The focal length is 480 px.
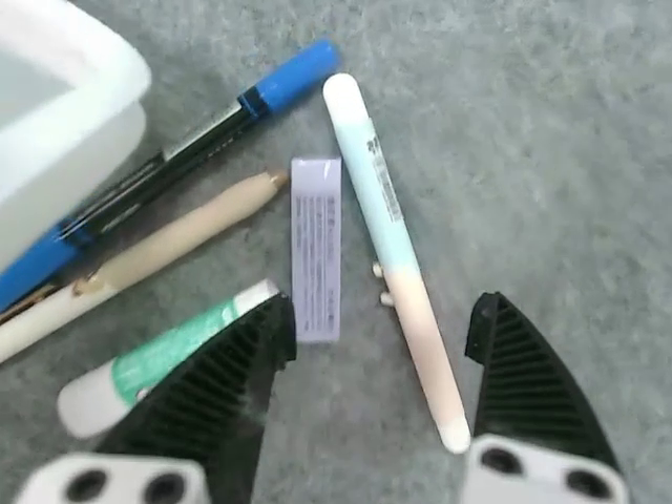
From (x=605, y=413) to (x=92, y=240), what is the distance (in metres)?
0.197

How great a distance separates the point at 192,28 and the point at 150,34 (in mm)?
13

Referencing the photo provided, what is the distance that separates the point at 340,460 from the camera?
0.617 ft

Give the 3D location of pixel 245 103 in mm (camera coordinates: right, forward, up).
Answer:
(-26, 144, 44)

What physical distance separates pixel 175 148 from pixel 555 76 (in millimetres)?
122

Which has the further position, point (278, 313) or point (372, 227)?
point (372, 227)

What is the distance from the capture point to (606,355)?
0.179 m

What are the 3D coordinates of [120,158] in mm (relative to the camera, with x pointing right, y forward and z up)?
(-66, 150, 28)

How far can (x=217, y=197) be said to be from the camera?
0.156 meters

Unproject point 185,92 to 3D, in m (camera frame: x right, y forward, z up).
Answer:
(-0.044, 0.147, 0.048)

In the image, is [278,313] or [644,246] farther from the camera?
[644,246]

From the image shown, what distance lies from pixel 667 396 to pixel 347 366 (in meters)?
0.126

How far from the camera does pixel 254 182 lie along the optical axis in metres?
0.153

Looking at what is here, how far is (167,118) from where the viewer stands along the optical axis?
149 millimetres

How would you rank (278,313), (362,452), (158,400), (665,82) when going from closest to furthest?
(158,400) < (278,313) < (665,82) < (362,452)

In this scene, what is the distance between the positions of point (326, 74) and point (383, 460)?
145mm

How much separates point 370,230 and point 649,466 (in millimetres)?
156

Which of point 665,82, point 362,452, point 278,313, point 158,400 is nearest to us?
point 158,400

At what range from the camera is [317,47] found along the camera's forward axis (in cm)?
14.2

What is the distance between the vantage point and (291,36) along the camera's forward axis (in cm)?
14.4

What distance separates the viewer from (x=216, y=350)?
0.107m

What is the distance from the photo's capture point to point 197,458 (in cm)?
8.0

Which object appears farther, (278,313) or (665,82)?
(665,82)
